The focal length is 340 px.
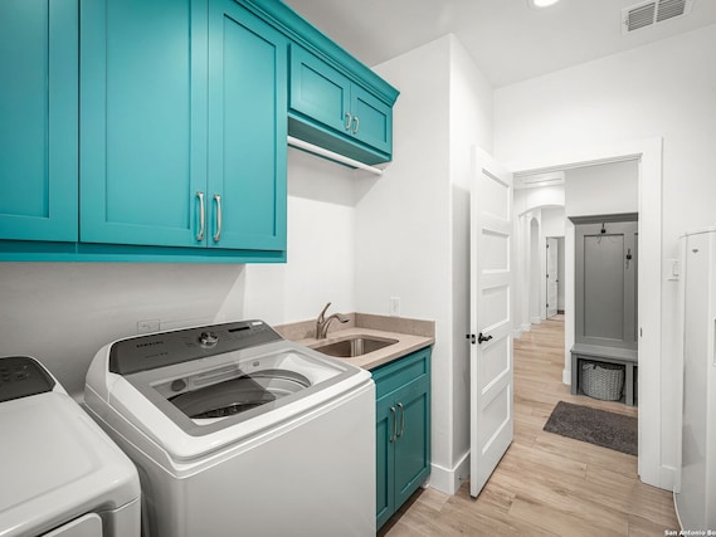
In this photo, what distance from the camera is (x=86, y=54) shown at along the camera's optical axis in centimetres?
104

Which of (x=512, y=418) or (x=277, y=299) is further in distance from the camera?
(x=512, y=418)

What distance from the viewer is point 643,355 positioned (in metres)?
2.13

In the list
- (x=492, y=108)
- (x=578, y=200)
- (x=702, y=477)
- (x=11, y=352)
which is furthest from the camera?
(x=578, y=200)

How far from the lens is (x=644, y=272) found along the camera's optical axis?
2.11 metres

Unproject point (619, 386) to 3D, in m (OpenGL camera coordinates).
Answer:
(2.63, -1.19, -3.36)

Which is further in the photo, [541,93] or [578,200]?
[578,200]

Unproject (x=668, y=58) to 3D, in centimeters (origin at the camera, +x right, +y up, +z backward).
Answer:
(190, 128, -203)

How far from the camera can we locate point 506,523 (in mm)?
1788

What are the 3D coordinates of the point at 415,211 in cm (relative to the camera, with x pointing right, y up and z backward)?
(38, 36, -221)

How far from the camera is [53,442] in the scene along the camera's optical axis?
0.73 metres

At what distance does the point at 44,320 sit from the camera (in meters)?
1.26

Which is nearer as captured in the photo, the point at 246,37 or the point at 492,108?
the point at 246,37

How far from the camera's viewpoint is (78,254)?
41.8 inches

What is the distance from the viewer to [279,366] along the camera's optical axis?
1385mm

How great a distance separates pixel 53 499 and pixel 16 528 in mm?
52

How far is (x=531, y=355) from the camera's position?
5028 mm

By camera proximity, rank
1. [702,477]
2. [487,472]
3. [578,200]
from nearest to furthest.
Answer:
[702,477]
[487,472]
[578,200]

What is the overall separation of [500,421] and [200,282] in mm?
2124

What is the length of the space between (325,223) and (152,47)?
4.30ft

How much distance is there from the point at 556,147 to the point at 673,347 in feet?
4.85

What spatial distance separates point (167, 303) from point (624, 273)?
428 cm

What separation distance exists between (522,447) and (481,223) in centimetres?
177
